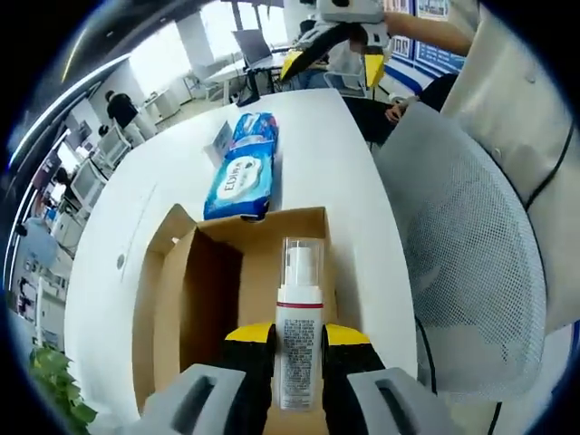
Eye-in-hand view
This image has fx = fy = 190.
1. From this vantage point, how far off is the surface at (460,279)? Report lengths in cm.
~18.1 cm.
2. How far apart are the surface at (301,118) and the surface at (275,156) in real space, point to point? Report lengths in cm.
~18.5 cm.
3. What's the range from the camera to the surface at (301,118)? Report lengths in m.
~0.464 m.
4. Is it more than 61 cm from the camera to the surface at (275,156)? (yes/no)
No.
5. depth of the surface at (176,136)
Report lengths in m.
~0.572 m.
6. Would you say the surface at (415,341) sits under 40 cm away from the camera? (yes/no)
Yes.
